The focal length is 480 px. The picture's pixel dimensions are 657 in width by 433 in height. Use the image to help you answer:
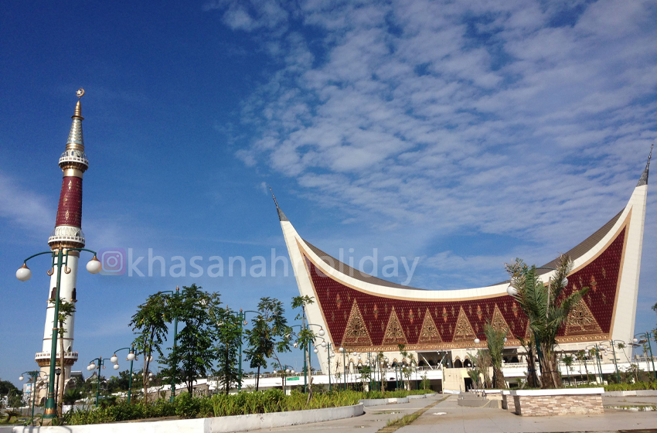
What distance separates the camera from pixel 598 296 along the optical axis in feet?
173

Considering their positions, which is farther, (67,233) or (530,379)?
(67,233)

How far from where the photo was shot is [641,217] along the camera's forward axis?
52969mm

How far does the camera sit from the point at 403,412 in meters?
19.2

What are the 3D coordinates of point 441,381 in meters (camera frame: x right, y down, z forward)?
(13.18, 19.21, 56.16)

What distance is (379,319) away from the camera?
187 feet

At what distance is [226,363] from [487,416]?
1301 cm

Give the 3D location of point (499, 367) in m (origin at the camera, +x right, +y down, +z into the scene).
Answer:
(9.84, 8.69, 27.73)

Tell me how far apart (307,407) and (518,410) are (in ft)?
20.6

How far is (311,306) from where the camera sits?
57844 mm

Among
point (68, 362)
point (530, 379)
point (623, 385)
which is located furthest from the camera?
point (68, 362)

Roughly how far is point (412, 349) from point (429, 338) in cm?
237

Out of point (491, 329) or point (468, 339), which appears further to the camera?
point (468, 339)

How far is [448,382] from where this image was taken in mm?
52781

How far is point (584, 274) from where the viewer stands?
176 feet

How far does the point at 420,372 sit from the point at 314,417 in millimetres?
44454

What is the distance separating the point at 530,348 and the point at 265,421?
9.22 metres

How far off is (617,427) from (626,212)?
52.5 metres

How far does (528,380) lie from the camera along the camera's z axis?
17.2 metres

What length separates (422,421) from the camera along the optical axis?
44.7 feet

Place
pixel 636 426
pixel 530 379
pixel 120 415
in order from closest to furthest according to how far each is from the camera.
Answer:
pixel 636 426 → pixel 120 415 → pixel 530 379

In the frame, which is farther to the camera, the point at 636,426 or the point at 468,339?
the point at 468,339

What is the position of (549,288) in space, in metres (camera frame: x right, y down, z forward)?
(6.82, 2.21, 14.91)
